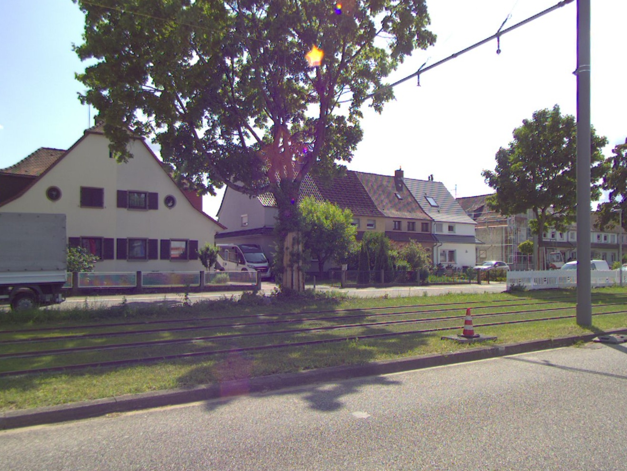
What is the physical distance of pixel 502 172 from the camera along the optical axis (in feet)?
89.3

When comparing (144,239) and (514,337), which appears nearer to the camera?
(514,337)

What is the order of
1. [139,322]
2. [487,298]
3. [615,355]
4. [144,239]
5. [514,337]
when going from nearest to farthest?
[615,355]
[514,337]
[139,322]
[487,298]
[144,239]

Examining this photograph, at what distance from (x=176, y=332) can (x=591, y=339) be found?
27.5ft

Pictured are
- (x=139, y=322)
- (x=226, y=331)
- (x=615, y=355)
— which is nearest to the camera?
(x=615, y=355)

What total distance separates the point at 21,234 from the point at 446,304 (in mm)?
13208

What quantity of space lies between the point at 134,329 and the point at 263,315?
3.72 metres

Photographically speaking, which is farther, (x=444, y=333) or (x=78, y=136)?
(x=78, y=136)

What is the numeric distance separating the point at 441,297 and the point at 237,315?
9.34m

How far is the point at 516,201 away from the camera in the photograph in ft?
88.1

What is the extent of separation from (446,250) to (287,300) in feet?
124

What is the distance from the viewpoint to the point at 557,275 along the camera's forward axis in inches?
1063

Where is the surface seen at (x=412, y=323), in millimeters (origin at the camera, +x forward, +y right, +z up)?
(11494, 2358, -2042)

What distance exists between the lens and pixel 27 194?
80.0 feet

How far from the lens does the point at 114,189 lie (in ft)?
88.8

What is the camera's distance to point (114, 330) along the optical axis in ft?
31.6

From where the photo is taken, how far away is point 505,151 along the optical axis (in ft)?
97.3

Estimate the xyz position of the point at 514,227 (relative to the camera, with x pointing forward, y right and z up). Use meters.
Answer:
(54.70, 22.48, 0.84)

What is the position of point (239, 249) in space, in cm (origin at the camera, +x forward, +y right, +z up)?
(3460, -552, -99)

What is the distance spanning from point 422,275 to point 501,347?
25.3 metres

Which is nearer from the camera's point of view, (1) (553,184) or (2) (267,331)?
(2) (267,331)

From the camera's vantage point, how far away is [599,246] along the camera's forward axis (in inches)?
2663

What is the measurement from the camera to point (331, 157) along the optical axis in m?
23.2
